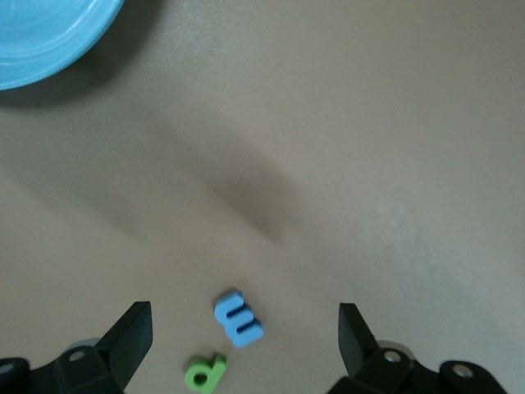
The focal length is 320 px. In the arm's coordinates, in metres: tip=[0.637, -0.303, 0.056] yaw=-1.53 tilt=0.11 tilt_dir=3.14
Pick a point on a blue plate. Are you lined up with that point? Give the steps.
Blue plate: at (46, 34)
Going straight down, the gripper lands at: (250, 272)
Offset right in the picture ≈ -0.114 m
Offset up in the picture ≈ 0.154 m
Picture right, in the arm's axes = (cos(yaw), sin(yaw)) = (cos(-1.53), sin(-1.53)) = (0.041, -0.999)
Picture up, in the arm's axes = (-sin(yaw), cos(yaw)) = (0.999, 0.041)
Move = offset right × picture right + offset up × picture up = -0.114 × (0.041, -0.999) + 0.154 × (0.999, 0.041) = (0.149, 0.120) m
Goal = tip + move = (0.637, -0.303) + (0.149, 0.120) = (0.786, -0.183) m
Length of the move = √(0.149² + 0.120²) = 0.191 m
Lined up (within 0.02 m)? 0.191 ≥ 0.02, so no
